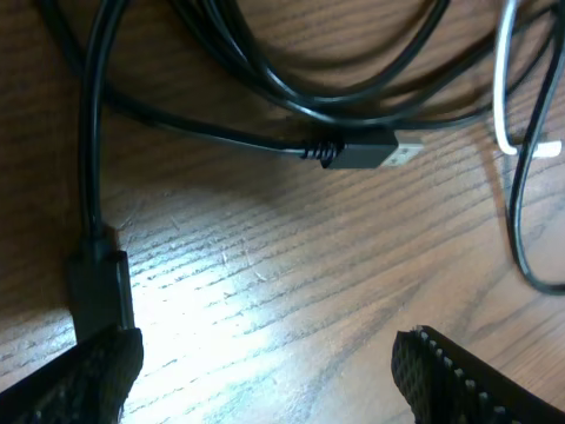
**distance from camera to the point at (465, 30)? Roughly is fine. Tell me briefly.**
Roughly 6 inches.

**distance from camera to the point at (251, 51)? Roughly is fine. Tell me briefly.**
Roughly 4 inches.

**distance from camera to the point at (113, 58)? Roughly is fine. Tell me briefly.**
Roughly 4 inches.

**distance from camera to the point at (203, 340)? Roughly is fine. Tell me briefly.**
Roughly 5 inches.

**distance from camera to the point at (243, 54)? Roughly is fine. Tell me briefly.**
Roughly 4 inches.

